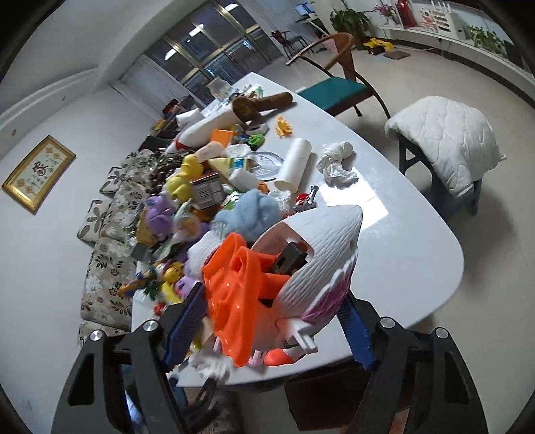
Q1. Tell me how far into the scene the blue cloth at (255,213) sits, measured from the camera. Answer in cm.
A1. 25cm

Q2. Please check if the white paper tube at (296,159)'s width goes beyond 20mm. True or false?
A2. true

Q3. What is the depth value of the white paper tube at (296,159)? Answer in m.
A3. 0.33m

